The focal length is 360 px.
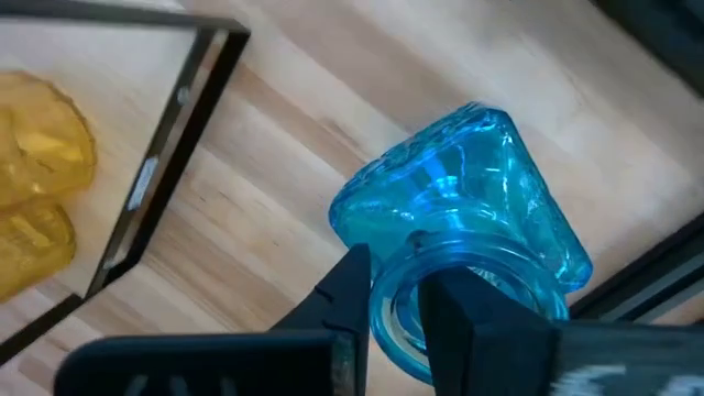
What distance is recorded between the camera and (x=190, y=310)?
0.29 meters

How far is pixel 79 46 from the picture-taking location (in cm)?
16.9

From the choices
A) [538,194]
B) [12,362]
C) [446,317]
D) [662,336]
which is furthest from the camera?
[12,362]

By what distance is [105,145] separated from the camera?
18.6 centimetres

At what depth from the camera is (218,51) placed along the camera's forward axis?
180 mm

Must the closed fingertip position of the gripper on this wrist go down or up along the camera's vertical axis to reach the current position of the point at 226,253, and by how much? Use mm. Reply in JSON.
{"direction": "down", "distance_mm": 22}

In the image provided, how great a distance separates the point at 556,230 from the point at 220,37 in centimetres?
16.8

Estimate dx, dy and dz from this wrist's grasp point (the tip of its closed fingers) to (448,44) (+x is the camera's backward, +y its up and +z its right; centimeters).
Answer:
(-6.8, 9.5, 3.4)

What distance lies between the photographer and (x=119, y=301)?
0.983 ft

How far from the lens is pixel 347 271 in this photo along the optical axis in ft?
0.28

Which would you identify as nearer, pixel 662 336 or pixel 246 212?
pixel 662 336

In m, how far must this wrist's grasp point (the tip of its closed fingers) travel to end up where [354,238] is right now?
0.01

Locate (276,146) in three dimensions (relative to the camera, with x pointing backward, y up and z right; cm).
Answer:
(-21.7, 3.1, -5.0)

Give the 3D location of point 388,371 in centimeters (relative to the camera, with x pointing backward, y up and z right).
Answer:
(-26.9, -13.1, 2.3)

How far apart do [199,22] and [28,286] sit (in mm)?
181

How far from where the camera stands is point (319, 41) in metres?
0.19

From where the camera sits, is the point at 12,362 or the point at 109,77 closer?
the point at 109,77

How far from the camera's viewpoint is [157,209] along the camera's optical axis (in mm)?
245

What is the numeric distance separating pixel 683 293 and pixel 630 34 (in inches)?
5.42

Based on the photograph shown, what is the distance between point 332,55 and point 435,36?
0.05 meters

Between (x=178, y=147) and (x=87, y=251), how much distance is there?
0.09 m

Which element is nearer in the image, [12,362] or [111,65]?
[111,65]

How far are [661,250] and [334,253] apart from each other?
0.19m

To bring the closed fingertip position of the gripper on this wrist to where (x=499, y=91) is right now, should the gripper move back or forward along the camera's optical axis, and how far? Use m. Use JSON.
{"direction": "forward", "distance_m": 0.072}

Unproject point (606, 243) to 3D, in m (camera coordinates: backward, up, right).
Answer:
(-0.200, -0.026, 0.140)

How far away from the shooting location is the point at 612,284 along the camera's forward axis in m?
0.20

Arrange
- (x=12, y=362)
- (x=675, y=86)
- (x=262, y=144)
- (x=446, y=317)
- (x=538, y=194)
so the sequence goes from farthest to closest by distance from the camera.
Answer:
(x=12, y=362), (x=262, y=144), (x=675, y=86), (x=538, y=194), (x=446, y=317)
